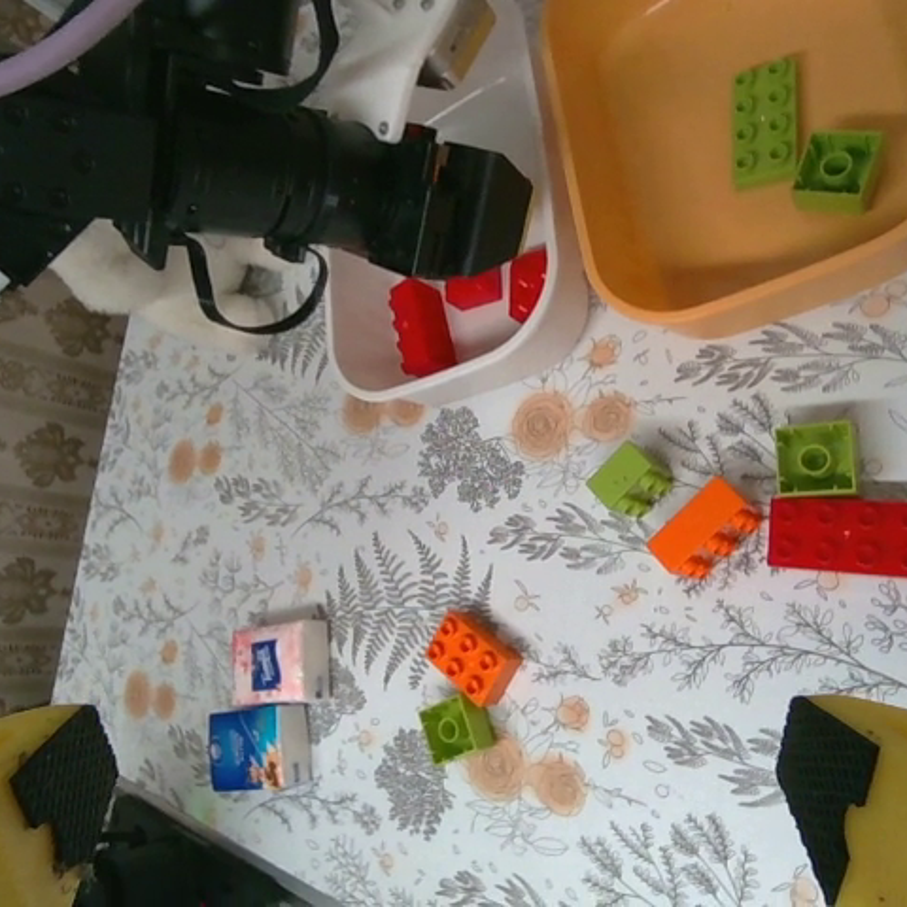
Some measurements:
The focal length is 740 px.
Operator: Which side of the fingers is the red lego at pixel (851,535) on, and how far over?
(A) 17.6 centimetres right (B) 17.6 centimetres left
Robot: A
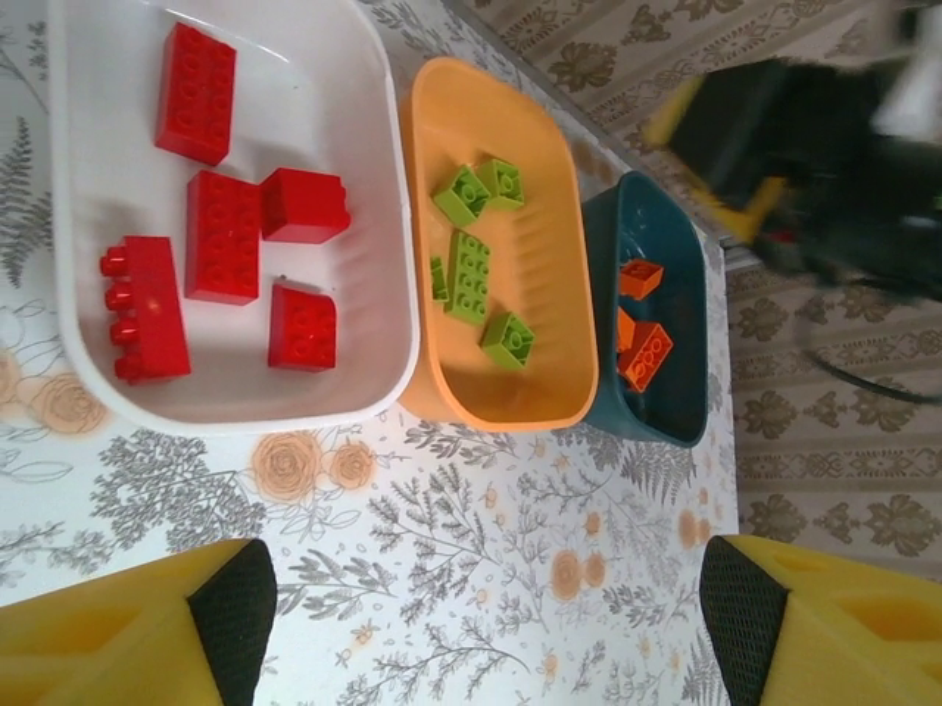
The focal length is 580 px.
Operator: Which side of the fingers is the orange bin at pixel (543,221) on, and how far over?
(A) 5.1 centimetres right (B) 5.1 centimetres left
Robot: A
